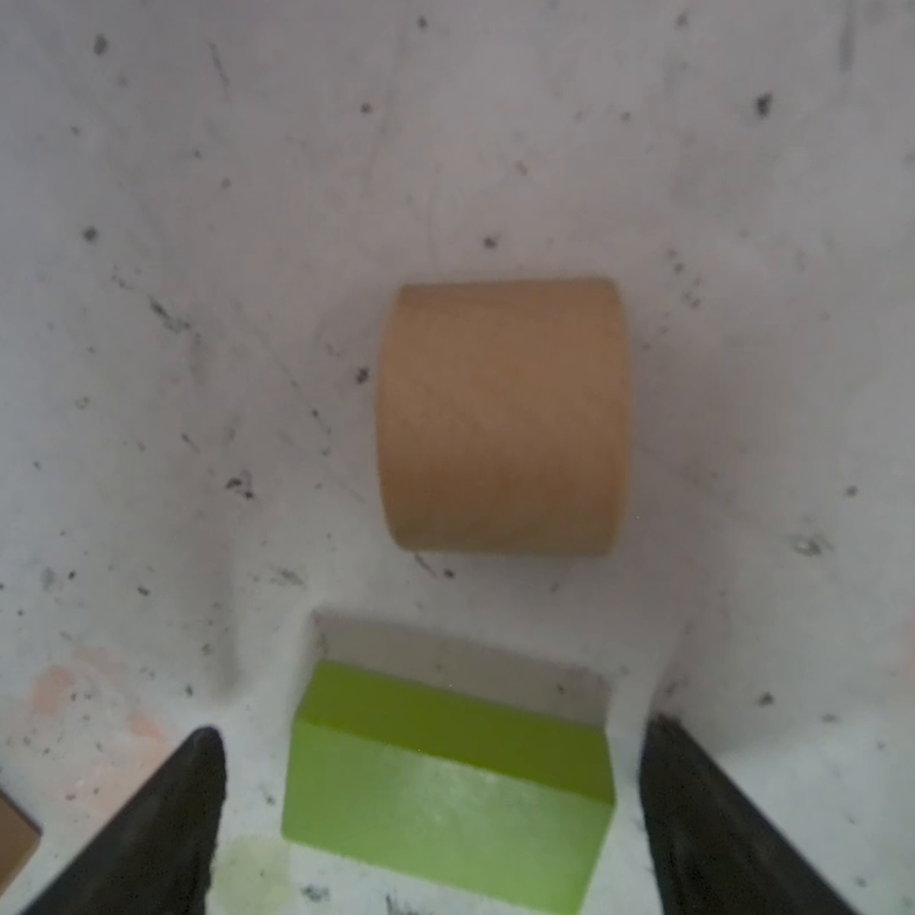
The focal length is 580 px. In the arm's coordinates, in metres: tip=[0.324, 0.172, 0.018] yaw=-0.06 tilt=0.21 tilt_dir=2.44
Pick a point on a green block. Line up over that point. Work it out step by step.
Green block: at (447, 788)
Spot straight below the gripper: (427, 762)
Offset right in the picture ≈ 0.004 m
Offset up in the picture ≈ 0.001 m
Picture right, in the arm's axes = (cos(yaw), sin(yaw)) = (cos(-0.06), sin(-0.06)) = (0.998, -0.060)
Picture up, in the arm's axes = (-sin(yaw), cos(yaw)) = (0.060, 0.998)
Move = offset right × picture right + offset up × picture up = 0.004 × (0.998, -0.060) + 0.001 × (0.060, 0.998) = (0.004, 0.001) m
Goal = tip + move = (0.324, 0.172) + (0.004, 0.001) = (0.328, 0.173) m
Length of the move = √(0.004² + 0.001²) = 0.004 m
Lined up to begin with (within 0.02 m)? 0.004 < 0.02, so yes
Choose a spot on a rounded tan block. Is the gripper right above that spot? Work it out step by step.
Rounded tan block: at (504, 426)
Spot straight below the gripper: (427, 762)
Offset right in the picture ≈ 0.011 m
Offset up in the picture ≈ 0.058 m
Picture right, in the arm's axes = (cos(yaw), sin(yaw)) = (cos(-0.06), sin(-0.06)) = (0.998, -0.060)
Picture up, in the arm's axes = (-sin(yaw), cos(yaw)) = (0.060, 0.998)
Move = offset right × picture right + offset up × picture up = 0.011 × (0.998, -0.060) + 0.058 × (0.060, 0.998) = (0.014, 0.057) m
Goal = tip + move = (0.324, 0.172) + (0.014, 0.057) = (0.338, 0.229) m
Length of the move = √(0.014² + 0.057²) = 0.059 m
Lined up (within 0.02 m)? 0.059 ≥ 0.02, so no
